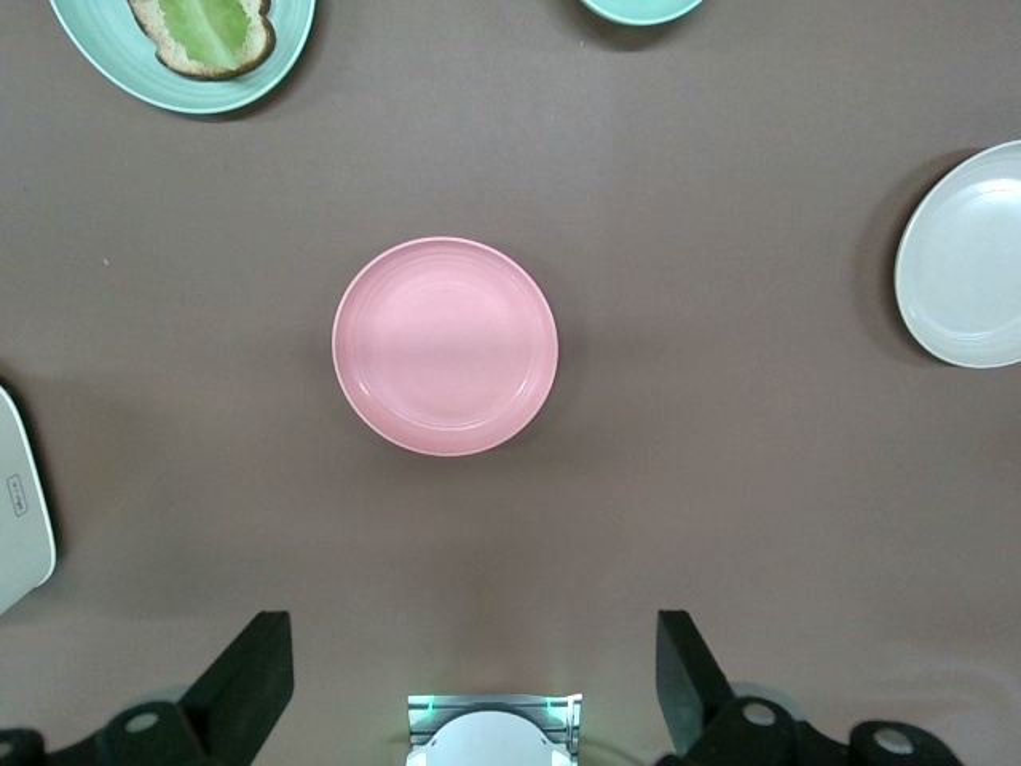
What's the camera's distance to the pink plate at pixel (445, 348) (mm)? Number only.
568
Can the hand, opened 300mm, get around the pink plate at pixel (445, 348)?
yes
